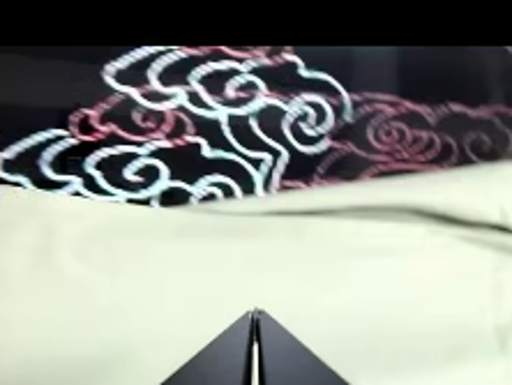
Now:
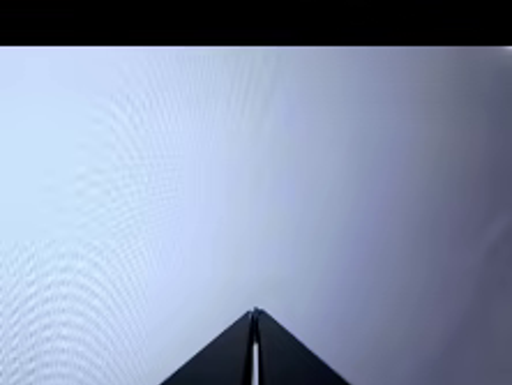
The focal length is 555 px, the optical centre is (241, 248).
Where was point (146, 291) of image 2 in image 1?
[193, 353]
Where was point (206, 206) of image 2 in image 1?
[265, 268]
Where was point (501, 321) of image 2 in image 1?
out of view
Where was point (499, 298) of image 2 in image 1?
out of view
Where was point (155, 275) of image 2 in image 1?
[204, 337]
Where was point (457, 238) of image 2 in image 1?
out of view
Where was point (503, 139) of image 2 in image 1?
out of view
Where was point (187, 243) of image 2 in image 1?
[242, 305]
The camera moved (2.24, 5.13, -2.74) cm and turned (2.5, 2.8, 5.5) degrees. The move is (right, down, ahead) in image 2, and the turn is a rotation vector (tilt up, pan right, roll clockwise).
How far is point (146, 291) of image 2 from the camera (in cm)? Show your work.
Same point in image 1: (193, 353)
Lens distortion: small
Corrected for the turn = (193, 353) rotated by (-2.5, -2.8, -5.5) degrees = (177, 384)
Disparity in y = 384 - 291 = 93 px
Pixels from centre = 384 - 248 = 136 px
Depth = (focal length * move down - pixels from centre * move ahead) / disparity = (555 * 5.13 - 136 * (-2.74)) / 93 = (2847.15 - (-372.64)) / 93 = 3219.79 / 93 = 34.6 cm
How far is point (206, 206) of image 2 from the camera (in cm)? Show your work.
Same point in image 1: (265, 268)
Lens distortion: small
Corrected for the turn = (265, 268) rotated by (-2.5, -2.8, -5.5) degrees = (241, 291)
Disparity in y = 291 - 206 = 85 px
Pixels from centre = 291 - 248 = 43 px
Depth = (focal length * move down - pixels from centre * move ahead) / disparity = (555 * 5.13 - 43 * (-2.74)) / 85 = (2847.15 - (-117.82)) / 85 = 2964.97 / 85 = 34.9 cm
